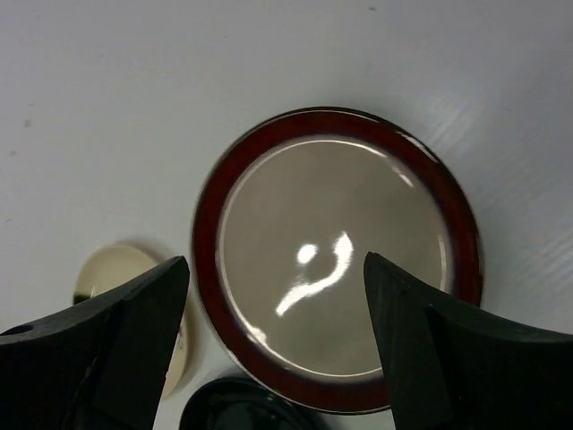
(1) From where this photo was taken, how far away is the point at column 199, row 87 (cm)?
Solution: 29.4cm
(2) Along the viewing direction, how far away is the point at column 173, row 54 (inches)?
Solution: 12.0in
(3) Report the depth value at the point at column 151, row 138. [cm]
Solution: 32.0cm
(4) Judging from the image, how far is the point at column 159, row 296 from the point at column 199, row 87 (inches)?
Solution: 8.9in
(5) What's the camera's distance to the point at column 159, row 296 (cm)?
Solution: 11.7cm
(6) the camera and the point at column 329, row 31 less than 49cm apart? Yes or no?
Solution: yes
